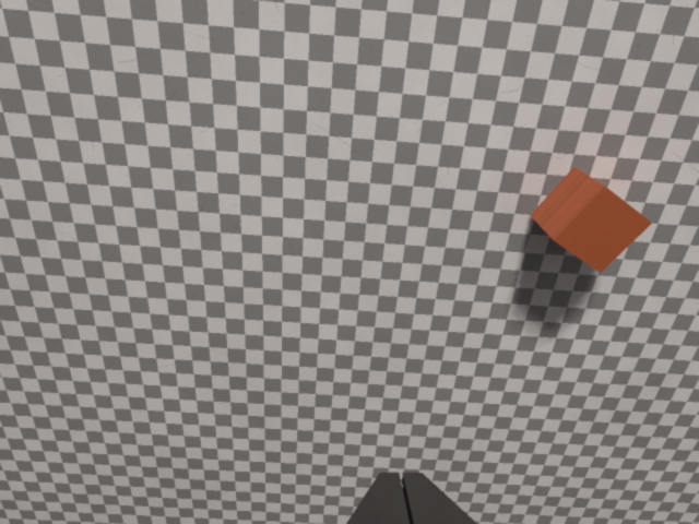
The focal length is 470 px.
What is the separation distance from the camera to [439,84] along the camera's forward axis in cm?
18.4

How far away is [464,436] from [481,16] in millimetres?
219

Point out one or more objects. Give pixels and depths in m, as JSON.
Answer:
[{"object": "block", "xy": [589, 219], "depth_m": 0.182}]

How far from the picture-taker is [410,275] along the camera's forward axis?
0.224 m

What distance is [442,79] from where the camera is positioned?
183mm

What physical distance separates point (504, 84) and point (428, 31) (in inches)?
1.44

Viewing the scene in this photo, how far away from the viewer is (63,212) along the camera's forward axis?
0.209 metres

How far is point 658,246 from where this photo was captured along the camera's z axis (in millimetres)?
217

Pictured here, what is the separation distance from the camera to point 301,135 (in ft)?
0.635

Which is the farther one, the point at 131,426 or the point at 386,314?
the point at 131,426

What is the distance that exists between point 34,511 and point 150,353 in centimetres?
16.4

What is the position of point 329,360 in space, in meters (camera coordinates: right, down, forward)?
(-0.011, 0.053, 0.248)

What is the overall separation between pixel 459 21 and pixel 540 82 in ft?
0.133

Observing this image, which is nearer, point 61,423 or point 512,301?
point 512,301

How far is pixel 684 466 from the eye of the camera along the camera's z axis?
0.937 feet

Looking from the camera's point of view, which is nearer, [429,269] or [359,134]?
[359,134]

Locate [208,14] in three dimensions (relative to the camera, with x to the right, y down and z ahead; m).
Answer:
(-0.053, -0.092, 0.173)

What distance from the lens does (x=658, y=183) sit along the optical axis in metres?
0.203
